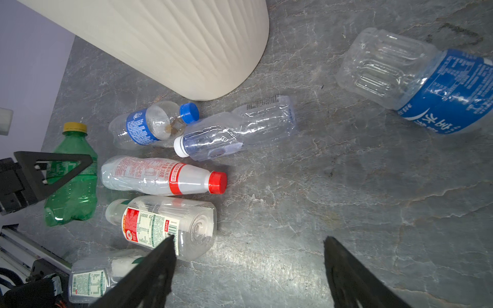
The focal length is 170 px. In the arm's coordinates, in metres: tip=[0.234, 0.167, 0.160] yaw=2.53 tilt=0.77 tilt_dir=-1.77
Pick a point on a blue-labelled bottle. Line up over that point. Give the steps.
Blue-labelled bottle: at (427, 88)
Where the gripper would land: (288, 213)
Error right in the image ≈ 0.138 m
Error up in the image ≈ 0.111 m
Image right, in the arm's axes = (cos(yaw), sin(yaw)) = (cos(2.53), sin(2.53)) = (-0.819, 0.574)
Image up, in the arm's axes = (-sin(yaw), cos(yaw)) = (-0.574, -0.819)
Move = error right * image right + error up * image up = 0.138 * (-0.819, 0.574) + 0.111 * (-0.574, -0.819) = (-0.177, -0.012) m
Target = tip + move = (0.234, 0.167) + (-0.177, -0.012) = (0.057, 0.155) m
Length of the move = sqrt((-0.177)^2 + (-0.012)^2) = 0.177 m
Lined up to begin with (within 0.02 m)? 0.177 >= 0.02, so no
